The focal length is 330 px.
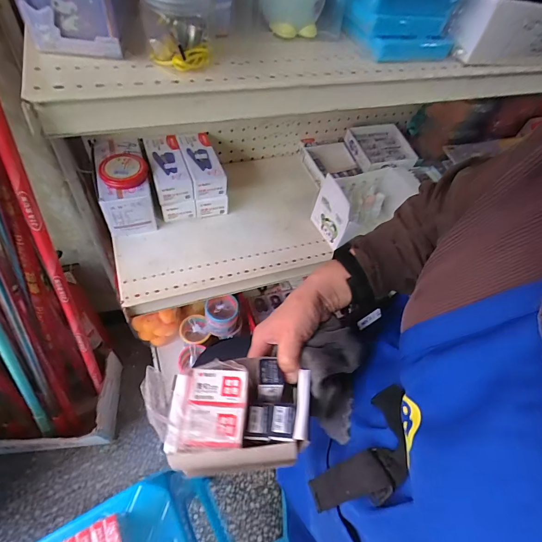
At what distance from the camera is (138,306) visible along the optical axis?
526mm

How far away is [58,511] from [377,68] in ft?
3.693

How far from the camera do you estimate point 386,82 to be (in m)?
0.352

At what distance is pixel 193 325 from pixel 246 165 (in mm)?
428

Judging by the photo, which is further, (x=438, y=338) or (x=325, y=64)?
(x=325, y=64)

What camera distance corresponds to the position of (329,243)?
2.035 ft

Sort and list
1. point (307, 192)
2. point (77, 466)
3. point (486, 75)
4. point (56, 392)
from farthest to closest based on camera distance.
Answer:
point (77, 466), point (56, 392), point (307, 192), point (486, 75)

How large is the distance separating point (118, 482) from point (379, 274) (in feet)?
2.987

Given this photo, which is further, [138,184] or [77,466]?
[77,466]

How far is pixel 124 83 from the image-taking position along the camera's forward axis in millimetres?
280

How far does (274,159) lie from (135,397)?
31.82 inches

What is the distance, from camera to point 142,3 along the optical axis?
27.3 centimetres

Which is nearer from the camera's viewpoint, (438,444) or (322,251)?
(438,444)

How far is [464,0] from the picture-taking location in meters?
0.345

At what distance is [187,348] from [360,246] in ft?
2.005

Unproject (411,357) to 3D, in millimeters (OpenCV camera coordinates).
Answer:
(110, 67, 261)

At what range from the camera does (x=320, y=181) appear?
70.8 centimetres

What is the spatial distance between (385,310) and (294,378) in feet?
0.499

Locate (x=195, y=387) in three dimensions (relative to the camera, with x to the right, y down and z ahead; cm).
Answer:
(-7.2, 11.1, 31.9)

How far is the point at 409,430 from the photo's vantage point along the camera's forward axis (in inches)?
9.59

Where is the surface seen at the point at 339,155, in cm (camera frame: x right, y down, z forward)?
(15.8, -26.5, 76.8)

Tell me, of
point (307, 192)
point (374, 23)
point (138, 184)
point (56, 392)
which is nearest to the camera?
point (374, 23)

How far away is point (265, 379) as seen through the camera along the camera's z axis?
0.338 m
